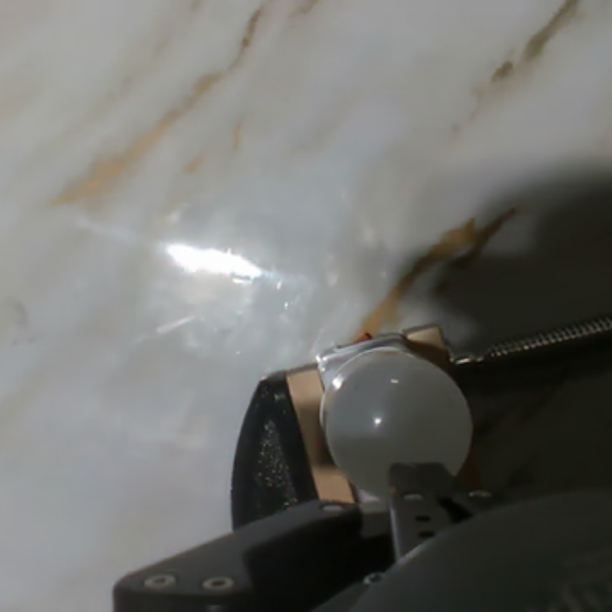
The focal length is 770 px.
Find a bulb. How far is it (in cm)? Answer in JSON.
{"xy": [396, 408], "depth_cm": 25.0}
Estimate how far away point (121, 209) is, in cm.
35.9
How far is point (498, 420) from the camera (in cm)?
36.1
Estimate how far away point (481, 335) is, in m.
0.360
